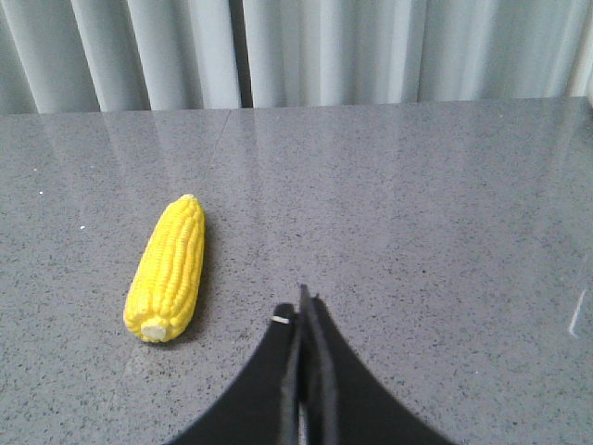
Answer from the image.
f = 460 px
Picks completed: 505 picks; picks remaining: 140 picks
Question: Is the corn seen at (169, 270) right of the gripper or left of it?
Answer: Left

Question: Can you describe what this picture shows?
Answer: A yellow ear of corn lies on a speckled grey surface in front of a white grooved panel, with a dark gripper at the bottom edge.

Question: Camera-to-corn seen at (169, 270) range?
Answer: 35.3 cm

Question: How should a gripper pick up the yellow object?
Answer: Grip it gently across its middle

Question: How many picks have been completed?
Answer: 505 picks

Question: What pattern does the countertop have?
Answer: Fine grey speckles

